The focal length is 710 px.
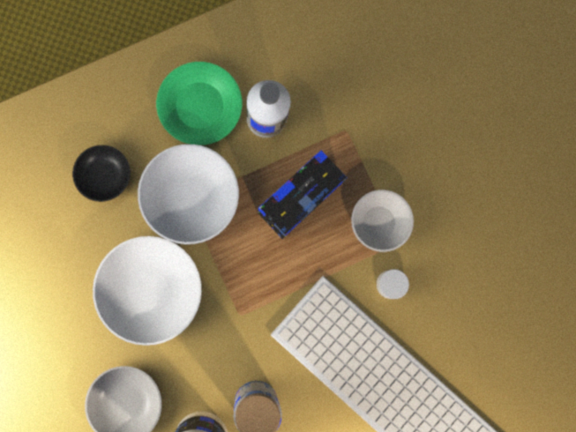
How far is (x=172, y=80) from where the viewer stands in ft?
3.924

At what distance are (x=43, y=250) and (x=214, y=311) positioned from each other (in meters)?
0.303

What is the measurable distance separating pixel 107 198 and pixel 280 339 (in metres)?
0.367

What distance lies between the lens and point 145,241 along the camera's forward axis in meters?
1.146

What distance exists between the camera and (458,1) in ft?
4.124

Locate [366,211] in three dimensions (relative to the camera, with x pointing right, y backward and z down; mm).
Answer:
(131, -1200, -8)

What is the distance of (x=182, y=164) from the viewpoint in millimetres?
1184

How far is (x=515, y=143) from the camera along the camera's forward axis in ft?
4.054

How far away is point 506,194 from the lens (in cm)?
122.5

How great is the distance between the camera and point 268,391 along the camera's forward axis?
1.069 meters

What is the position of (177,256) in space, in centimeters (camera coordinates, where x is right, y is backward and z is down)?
(-18.0, -115.6, 6.6)

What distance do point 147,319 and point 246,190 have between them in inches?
10.59

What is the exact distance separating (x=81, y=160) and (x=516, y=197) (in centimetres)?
73.4

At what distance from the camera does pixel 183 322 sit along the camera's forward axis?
3.743ft

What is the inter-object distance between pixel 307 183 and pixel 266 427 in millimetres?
373

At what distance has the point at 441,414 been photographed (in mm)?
1159

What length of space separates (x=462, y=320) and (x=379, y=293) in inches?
5.71

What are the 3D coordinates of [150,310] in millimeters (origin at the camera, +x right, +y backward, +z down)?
(-227, -1163, 156)
